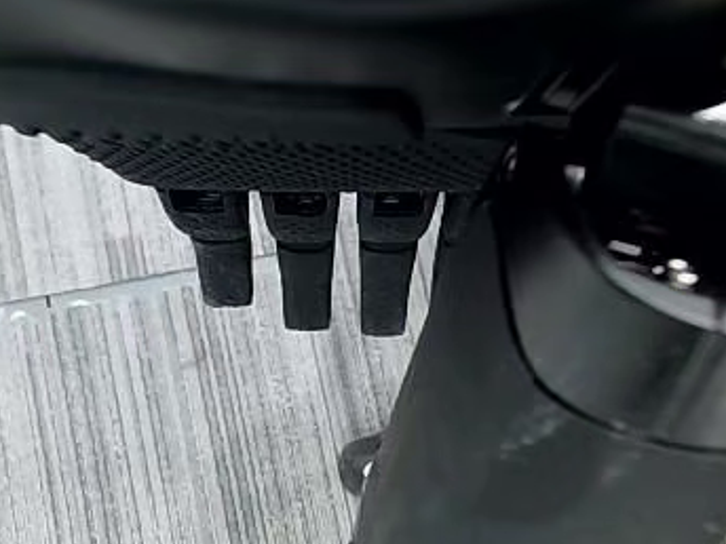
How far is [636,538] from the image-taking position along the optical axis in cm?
6.9

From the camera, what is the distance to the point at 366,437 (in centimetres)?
57.8

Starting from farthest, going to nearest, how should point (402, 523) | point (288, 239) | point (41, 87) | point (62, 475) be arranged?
1. point (62, 475)
2. point (288, 239)
3. point (402, 523)
4. point (41, 87)

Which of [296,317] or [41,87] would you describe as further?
[296,317]

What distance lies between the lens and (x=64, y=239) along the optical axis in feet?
1.95

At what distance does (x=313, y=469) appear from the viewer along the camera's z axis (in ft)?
1.87

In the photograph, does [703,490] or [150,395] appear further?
[150,395]

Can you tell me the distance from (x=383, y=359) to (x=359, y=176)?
1.707ft

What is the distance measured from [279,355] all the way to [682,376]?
0.55 m

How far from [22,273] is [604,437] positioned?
62.4 centimetres

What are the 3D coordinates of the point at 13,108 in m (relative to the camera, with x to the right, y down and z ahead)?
(-0.034, -0.016, 0.063)

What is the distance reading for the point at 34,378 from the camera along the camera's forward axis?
57.1cm

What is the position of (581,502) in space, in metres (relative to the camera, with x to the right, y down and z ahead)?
(0.023, 0.025, 0.067)

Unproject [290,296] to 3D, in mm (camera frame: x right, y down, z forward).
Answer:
(-20, 7, 168)

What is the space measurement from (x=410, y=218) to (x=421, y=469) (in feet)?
0.19

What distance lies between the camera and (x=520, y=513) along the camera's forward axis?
7.1 cm

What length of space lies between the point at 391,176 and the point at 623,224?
2.8 cm

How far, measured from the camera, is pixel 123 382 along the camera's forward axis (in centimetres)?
57.5

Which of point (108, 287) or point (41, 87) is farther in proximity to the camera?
point (108, 287)

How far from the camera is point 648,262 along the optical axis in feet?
0.20

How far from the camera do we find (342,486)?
570 millimetres

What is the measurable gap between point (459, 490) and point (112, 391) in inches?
22.00

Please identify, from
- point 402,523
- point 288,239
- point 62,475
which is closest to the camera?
point 402,523
